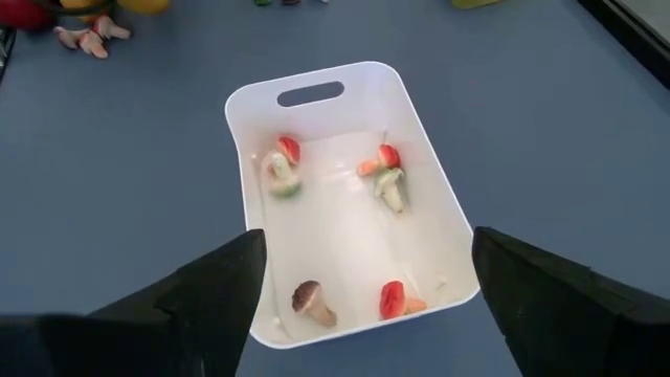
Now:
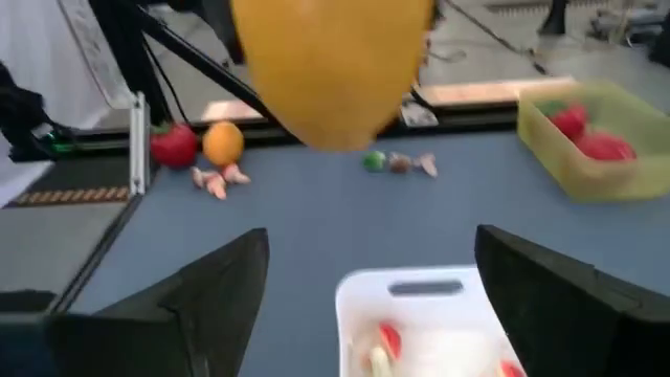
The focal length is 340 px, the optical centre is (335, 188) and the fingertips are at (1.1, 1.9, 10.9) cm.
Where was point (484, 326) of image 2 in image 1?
[369, 123]
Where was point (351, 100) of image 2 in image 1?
out of view
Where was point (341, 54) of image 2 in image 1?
out of view
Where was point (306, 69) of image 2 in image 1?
out of view
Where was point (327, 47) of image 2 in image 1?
out of view
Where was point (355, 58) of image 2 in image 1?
out of view
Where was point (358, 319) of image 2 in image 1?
[257, 137]
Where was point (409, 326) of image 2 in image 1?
[306, 136]
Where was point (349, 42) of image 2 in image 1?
out of view
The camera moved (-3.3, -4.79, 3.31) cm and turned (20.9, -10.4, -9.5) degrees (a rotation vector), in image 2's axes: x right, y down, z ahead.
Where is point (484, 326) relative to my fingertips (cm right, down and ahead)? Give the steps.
Same point in image 1: (369, 123)
Lens distortion: small
Corrected for the turn = (369, 123) rotated by (-20.9, 10.4, 9.5) degrees = (434, 260)
Shift in y = 260 - 326 = -66 px
Pixels from centre = 260 - 188 = 72 px
Depth = (focal length * move down - pixels from centre * move ahead) / shift = (340 * (-4.79) - 72 * 3.31) / (-66) = (-1628.6 - 238.32) / (-66) = -1866.92 / (-66) = 28.3 cm
Right of the camera = (x - centre x) * depth / focal length = (484 - 335) * 28.3 / 340 = 12.4 cm
Down from the camera = (y - centre y) * depth / focal length = (326 - 188) * 28.3 / 340 = 11.5 cm
From the fingertips = (right, down, depth) - fingertips = (12.4, 11.5, 28.3) - (1.1, 1.9, 10.9) = (11.3, 9.6, 17.4) cm
Between the fingers? no
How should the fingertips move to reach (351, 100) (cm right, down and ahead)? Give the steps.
Same point in image 1: out of view, so can't triangulate
Estimated depth ≈ 11.1 cm
Right of the camera = (x - centre x) * depth / focal length = (351 - 335) * 11.1 / 340 = 0.5 cm
Down from the camera = (y - centre y) * depth / focal length = (100 - 188) * 11.1 / 340 = -2.9 cm
From the fingertips = (right, down, depth) - fingertips = (0.5, -2.9, 11.1) - (1.1, 1.9, 10.9) = (-0.6, -4.8, 0.2) cm
Between the fingers? no
